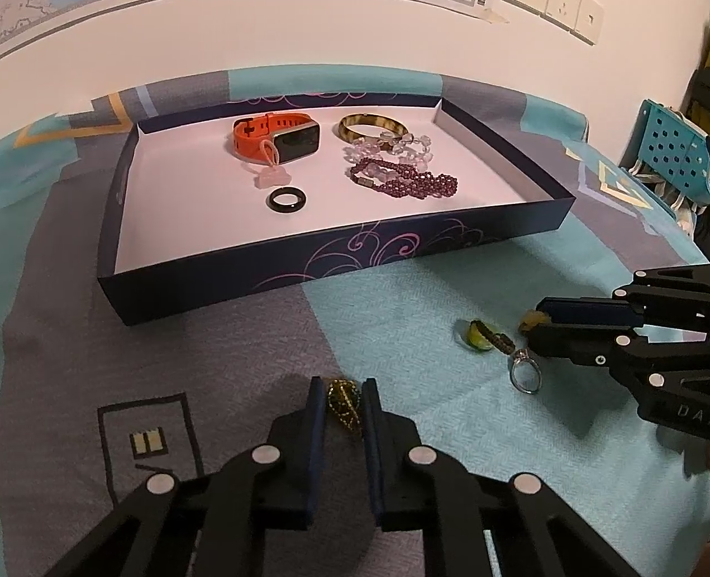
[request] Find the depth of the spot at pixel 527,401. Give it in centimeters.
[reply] 13.4 centimeters
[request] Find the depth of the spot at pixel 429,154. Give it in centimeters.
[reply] 25.6 centimeters
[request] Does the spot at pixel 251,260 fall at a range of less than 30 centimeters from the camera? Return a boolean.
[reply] true
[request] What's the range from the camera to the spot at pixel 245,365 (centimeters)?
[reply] 12.9 centimeters
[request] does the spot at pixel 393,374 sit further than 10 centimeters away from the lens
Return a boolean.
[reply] true
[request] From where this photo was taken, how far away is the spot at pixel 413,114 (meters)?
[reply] 0.316 meters
